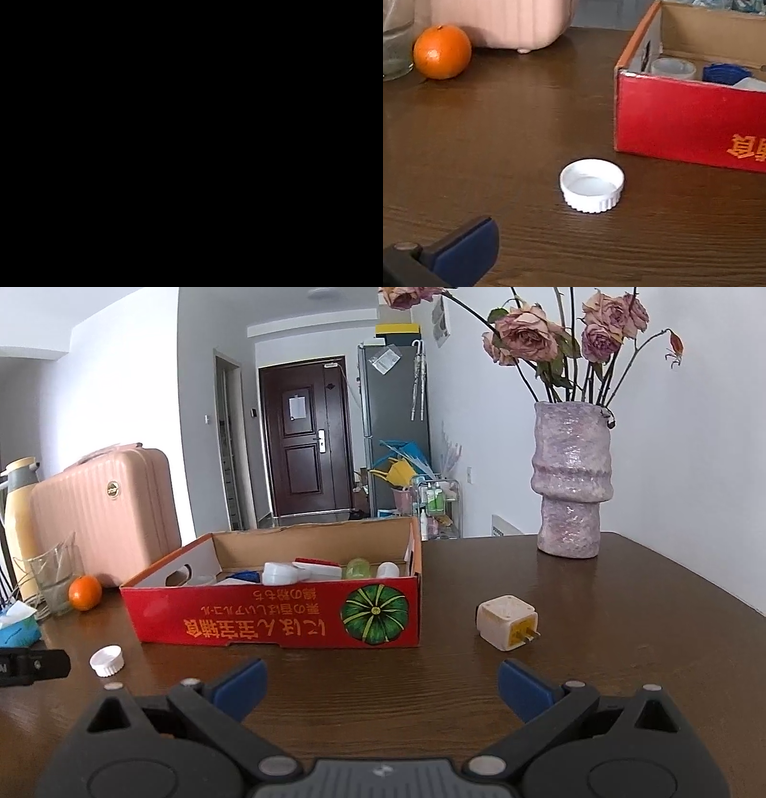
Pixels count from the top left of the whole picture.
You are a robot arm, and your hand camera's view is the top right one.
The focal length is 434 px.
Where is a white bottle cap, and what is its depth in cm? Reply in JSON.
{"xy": [592, 185], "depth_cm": 27.7}
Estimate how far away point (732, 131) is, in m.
0.30
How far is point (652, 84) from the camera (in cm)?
29.6
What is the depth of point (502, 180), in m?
0.29
